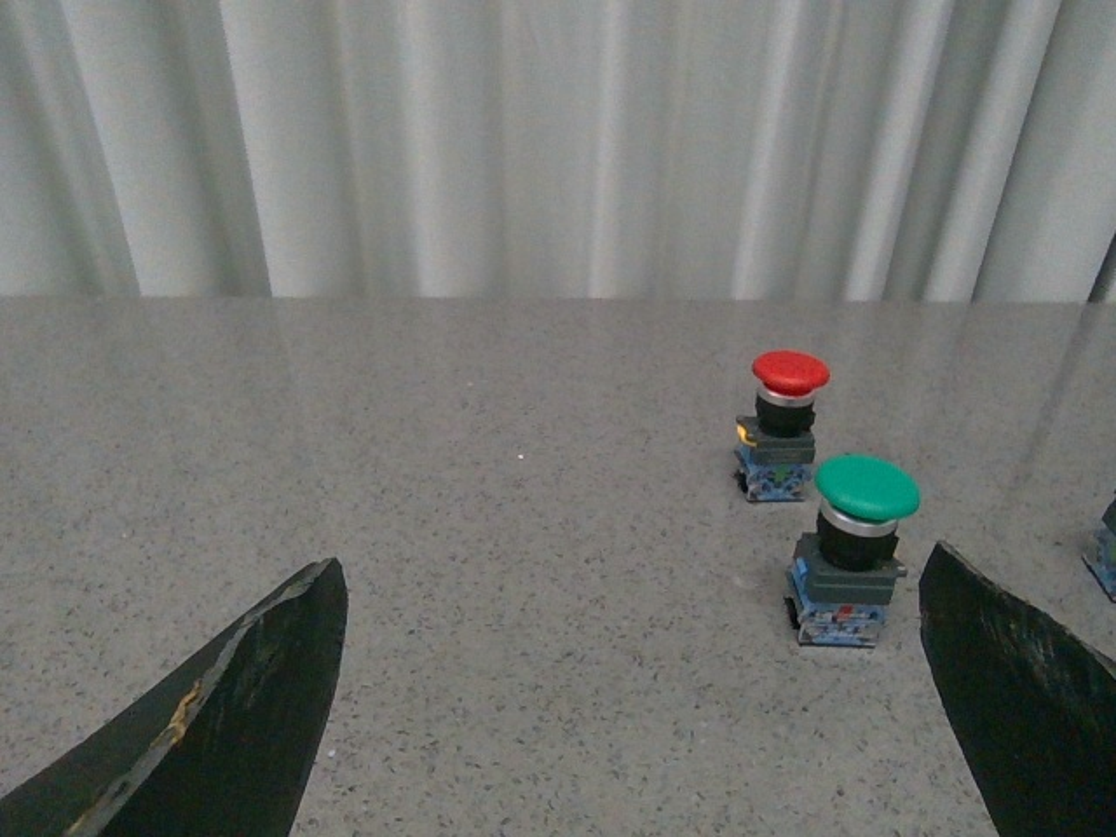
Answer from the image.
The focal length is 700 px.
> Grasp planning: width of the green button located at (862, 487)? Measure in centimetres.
Approximately 3.5 centimetres.
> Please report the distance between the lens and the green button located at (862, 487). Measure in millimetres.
Estimated at 253 millimetres.
